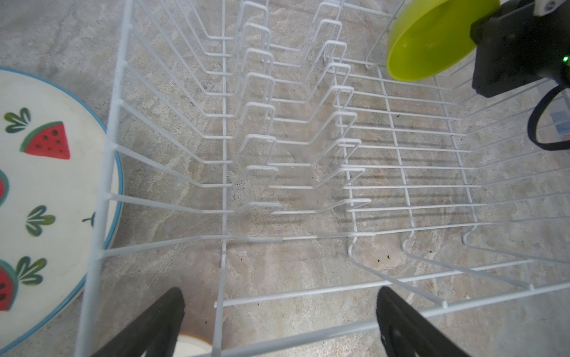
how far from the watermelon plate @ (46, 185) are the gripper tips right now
Around 20.8 cm, I'd say.
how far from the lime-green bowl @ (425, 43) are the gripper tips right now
Around 34.4 cm, I'd say.
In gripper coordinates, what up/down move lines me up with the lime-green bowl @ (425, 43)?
Shift 12.4 cm up.
